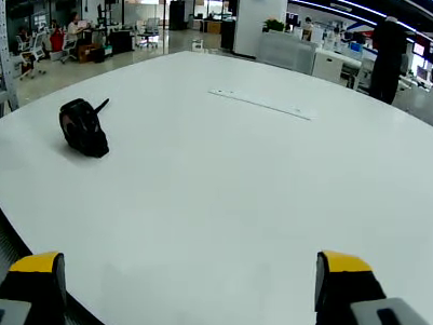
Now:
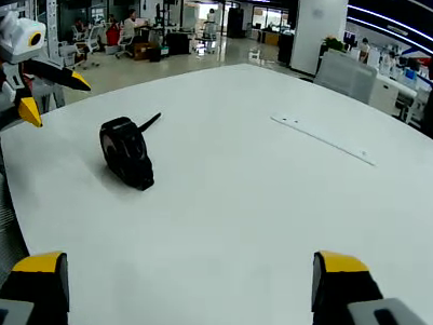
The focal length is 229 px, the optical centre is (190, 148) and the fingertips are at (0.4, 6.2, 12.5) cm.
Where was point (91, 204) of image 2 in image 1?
[55, 179]
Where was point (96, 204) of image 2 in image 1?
[60, 178]
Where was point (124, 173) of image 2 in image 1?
[83, 144]
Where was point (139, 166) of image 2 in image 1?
[95, 137]
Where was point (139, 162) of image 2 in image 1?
[95, 133]
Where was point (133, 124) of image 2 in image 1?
[87, 103]
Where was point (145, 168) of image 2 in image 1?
[100, 138]
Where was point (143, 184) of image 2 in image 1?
[100, 152]
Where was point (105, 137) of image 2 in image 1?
[64, 117]
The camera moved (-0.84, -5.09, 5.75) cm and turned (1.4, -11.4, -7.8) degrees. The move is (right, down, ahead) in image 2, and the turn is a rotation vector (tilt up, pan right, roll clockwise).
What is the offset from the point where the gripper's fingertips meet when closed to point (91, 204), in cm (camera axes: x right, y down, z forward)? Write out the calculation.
In image 1: (55, 179)
Lens distortion: too large to triangulate
Depth by eye ~ 29.0 cm
Right of the camera ~ -13.8 cm
Down from the camera ~ 7.9 cm
From the fingertips = (right, down, depth) - fingertips = (-13.8, 7.9, 29.0) - (0.4, 6.2, 12.5) = (-14.2, 1.7, 16.5) cm
Would the fingertips close on that exact spot? no
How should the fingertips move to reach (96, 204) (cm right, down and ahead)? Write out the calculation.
In image 1: (60, 178)
Lens distortion: too large to triangulate
Depth by eye ~ 29.0 cm
Right of the camera ~ -13.0 cm
Down from the camera ~ 7.8 cm
From the fingertips = (right, down, depth) - fingertips = (-13.0, 7.8, 29.0) - (0.4, 6.2, 12.5) = (-13.4, 1.6, 16.5) cm
Would the fingertips close on that exact spot? no
